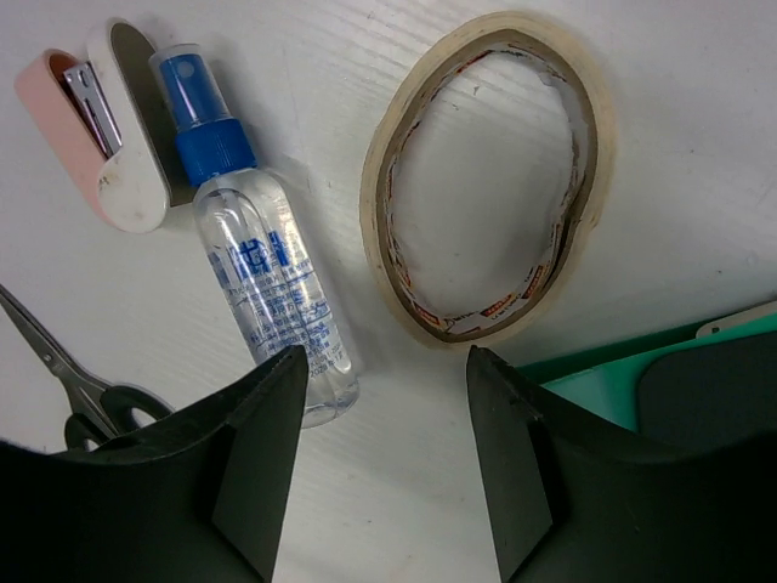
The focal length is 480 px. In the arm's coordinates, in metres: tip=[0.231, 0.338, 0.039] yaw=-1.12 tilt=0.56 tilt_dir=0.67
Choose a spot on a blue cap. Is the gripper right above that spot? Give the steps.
Blue cap: at (214, 148)
Going straight down, the gripper lands at: (398, 316)
Gap right in the image ≈ -0.057 m
Gap up in the image ≈ 0.062 m
Image right, in the arm's axes = (cos(yaw), sin(yaw)) = (cos(-1.12), sin(-1.12)) = (0.436, -0.900)
Image up, in the arm's axes = (-sin(yaw), cos(yaw)) = (0.900, 0.436)
Move = gap right * image right + gap up * image up = -0.057 * (0.436, -0.900) + 0.062 * (0.900, 0.436) = (0.031, 0.078) m
New position = tip + move = (0.231, 0.338) + (0.031, 0.078) = (0.262, 0.416) m
Distance to move = sqrt(0.031^2 + 0.078^2) = 0.084 m
Lined up (within 0.02 m)? 0.084 >= 0.02, so no
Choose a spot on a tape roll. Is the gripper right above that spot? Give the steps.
Tape roll: at (543, 45)
Going straight down, the gripper lands at: (398, 316)
Gap right in the image ≈ 0.043 m
Gap up in the image ≈ 0.089 m
Image right, in the arm's axes = (cos(yaw), sin(yaw)) = (cos(-1.12), sin(-1.12)) = (0.436, -0.900)
Image up, in the arm's axes = (-sin(yaw), cos(yaw)) = (0.900, 0.436)
Move = gap right * image right + gap up * image up = 0.043 * (0.436, -0.900) + 0.089 * (0.900, 0.436) = (0.099, 0.000) m
New position = tip + move = (0.231, 0.338) + (0.099, 0.000) = (0.330, 0.338) m
Distance to move = sqrt(0.099^2 + 0.000^2) = 0.099 m
Lined up (within 0.02 m)? 0.099 >= 0.02, so no
